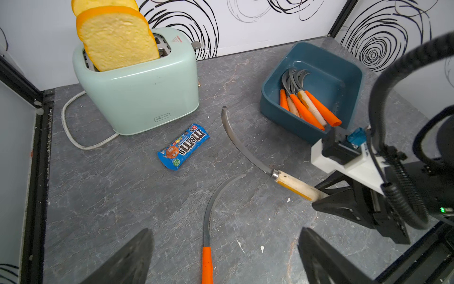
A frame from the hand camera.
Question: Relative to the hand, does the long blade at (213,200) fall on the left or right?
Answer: Left

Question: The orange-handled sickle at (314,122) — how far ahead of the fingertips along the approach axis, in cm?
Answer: 34.1 cm

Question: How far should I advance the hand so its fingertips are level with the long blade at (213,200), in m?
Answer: 0.196 m

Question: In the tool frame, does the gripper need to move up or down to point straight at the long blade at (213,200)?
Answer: Down

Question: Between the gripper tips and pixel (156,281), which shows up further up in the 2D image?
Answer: The gripper tips

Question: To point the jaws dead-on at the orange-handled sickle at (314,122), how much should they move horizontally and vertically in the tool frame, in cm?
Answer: 23.9 cm to the right, then 5.8 cm down

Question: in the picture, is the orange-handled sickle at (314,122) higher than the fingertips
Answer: Yes

